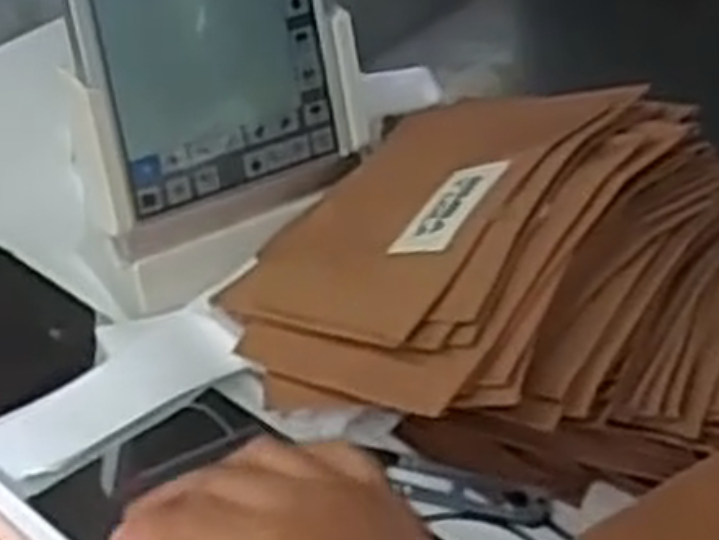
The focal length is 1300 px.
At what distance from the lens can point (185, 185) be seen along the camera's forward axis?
679mm

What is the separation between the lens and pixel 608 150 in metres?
0.597

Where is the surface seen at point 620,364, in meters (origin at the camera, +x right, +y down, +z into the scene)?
(0.109, 0.039, 0.581)

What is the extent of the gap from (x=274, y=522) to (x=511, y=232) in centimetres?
19.7

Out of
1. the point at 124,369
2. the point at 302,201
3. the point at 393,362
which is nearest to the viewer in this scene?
the point at 393,362

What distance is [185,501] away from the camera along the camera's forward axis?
0.457 metres

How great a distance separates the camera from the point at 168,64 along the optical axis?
2.157 ft

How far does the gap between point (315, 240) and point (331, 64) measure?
0.345 ft

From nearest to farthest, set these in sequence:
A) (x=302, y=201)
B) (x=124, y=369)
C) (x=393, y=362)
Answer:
(x=393, y=362), (x=124, y=369), (x=302, y=201)

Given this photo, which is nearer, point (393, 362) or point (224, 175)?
point (393, 362)

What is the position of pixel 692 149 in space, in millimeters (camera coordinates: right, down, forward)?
(152, -57, 630)

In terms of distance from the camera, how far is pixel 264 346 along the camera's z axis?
618 mm

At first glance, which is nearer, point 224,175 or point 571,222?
point 571,222

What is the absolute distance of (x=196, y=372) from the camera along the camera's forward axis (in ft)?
2.074

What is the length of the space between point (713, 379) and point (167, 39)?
0.991 ft

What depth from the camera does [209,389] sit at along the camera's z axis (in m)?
0.634

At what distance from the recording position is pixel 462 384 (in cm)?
54.4

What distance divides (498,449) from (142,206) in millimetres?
212

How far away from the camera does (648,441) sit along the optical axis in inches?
22.89

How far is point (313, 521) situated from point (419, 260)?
18.8 centimetres

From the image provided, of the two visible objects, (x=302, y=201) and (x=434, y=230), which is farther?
(x=302, y=201)

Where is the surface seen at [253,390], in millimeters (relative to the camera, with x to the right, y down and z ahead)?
(-52, 59, 644)

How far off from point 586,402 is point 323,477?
0.146 metres
